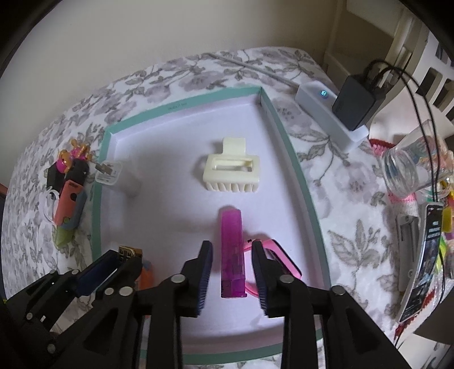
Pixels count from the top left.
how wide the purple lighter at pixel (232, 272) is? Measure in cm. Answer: roughly 1.8 cm
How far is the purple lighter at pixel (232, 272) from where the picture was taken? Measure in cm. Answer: Estimated at 12.9 cm.
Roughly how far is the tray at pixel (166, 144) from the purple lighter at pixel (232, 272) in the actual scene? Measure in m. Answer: Estimated: 0.175 m.
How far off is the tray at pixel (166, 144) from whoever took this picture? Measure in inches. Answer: Somewhere near 8.2 in.
